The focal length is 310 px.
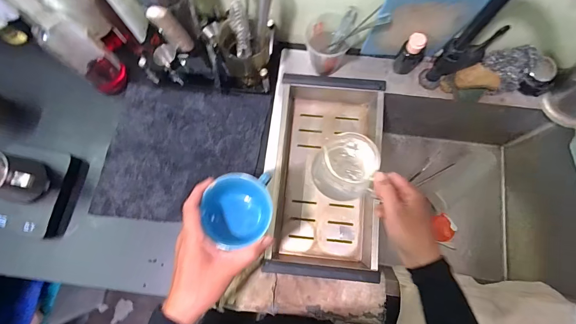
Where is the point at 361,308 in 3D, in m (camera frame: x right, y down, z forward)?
(0.124, 0.249, 0.533)

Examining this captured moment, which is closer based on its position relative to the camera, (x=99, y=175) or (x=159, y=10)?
(x=159, y=10)

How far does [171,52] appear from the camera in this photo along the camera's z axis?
57.7 cm

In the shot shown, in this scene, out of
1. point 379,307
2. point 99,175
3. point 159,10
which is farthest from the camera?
point 99,175

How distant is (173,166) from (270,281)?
28.0 centimetres

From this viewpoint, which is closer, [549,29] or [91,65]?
[549,29]

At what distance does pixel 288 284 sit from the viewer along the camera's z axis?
54.5cm

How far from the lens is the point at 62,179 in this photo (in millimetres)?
570

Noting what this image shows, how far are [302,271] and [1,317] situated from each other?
1.120m

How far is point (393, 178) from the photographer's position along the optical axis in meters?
0.435

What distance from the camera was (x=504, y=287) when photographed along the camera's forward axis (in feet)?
1.782

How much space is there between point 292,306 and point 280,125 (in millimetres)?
333

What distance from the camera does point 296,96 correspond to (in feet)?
2.222

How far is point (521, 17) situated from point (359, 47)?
0.274m

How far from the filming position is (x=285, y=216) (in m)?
0.621

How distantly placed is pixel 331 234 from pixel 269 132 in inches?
9.28

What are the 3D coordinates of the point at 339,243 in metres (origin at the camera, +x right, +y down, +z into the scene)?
(0.100, 0.158, 0.609)

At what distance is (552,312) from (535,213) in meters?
0.229

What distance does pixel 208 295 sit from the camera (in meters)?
0.365

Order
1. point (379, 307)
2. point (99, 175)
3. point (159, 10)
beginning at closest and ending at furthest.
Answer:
point (159, 10)
point (379, 307)
point (99, 175)

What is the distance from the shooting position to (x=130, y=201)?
1.924 ft

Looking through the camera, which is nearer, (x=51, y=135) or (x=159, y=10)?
(x=159, y=10)

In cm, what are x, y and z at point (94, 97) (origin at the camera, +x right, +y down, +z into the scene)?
(-40.8, -13.7, 66.1)
